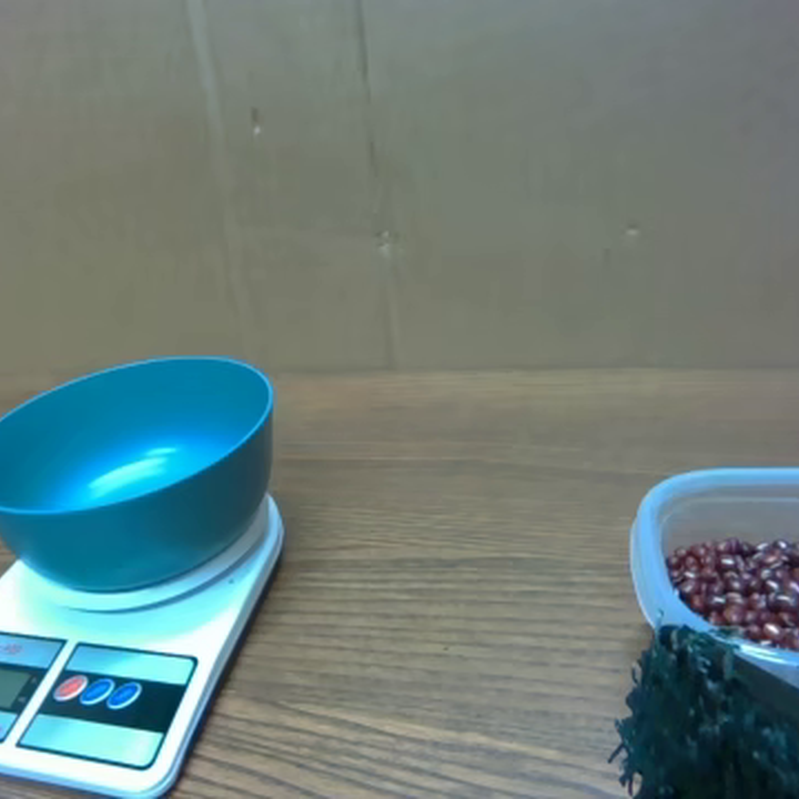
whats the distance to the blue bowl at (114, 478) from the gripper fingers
37.9 centimetres
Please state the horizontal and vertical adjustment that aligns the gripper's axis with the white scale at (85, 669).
10.0 centimetres left, 18.7 centimetres down
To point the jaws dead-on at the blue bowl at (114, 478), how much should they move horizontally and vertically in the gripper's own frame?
11.6 centimetres left, 16.5 centimetres down
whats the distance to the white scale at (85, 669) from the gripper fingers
28.0 centimetres
